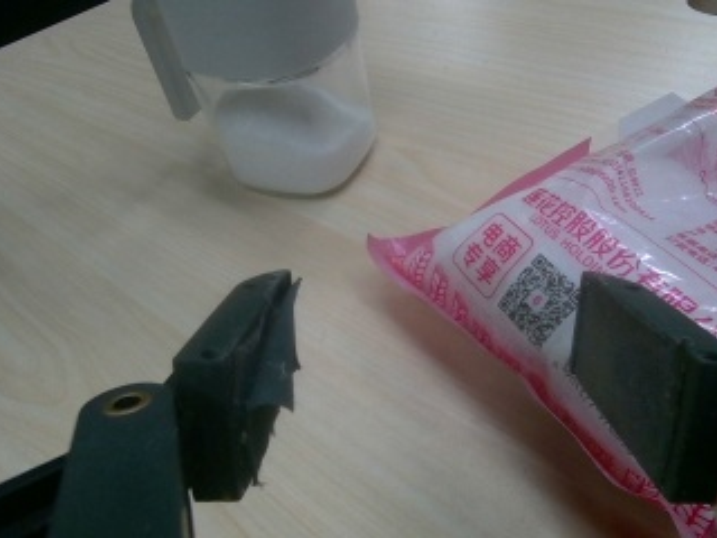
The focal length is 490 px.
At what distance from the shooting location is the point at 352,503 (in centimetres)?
15.4

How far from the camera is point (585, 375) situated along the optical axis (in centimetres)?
9.4

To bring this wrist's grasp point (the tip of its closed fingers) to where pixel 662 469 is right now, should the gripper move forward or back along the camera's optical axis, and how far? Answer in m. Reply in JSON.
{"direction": "back", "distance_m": 0.042}

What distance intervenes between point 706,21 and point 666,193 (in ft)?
0.86

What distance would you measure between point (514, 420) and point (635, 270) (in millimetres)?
65

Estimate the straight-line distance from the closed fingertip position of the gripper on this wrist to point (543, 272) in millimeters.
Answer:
49

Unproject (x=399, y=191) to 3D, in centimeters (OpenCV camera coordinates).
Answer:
(2.2, -4.0, 24.9)

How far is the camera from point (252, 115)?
0.732ft

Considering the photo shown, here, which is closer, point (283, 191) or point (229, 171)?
point (283, 191)

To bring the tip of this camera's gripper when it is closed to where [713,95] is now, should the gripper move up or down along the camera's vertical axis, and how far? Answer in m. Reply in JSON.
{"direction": "up", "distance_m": 0.067}

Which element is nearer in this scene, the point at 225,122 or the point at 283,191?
the point at 225,122

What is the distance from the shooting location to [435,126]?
28.2cm

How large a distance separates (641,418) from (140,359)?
0.19 metres

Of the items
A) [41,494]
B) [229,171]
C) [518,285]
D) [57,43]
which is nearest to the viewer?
[41,494]

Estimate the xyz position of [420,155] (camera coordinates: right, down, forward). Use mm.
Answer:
(34, -62, 266)

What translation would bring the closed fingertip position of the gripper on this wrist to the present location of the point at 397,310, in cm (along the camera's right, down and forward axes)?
(0.0, 1.0, 8.8)

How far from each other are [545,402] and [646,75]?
0.24m

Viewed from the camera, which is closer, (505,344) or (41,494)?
(41,494)

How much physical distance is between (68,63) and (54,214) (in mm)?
216

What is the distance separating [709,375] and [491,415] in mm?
107

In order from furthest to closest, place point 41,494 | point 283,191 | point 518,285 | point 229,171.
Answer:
point 229,171 > point 283,191 > point 518,285 > point 41,494

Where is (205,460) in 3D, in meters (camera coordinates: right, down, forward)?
(-0.022, 0.027, 0.071)

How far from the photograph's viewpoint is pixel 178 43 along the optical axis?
211 mm

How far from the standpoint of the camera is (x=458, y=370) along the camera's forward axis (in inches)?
6.98

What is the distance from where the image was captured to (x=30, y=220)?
0.28m

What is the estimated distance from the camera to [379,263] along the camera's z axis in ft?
0.63

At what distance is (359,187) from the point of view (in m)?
0.26
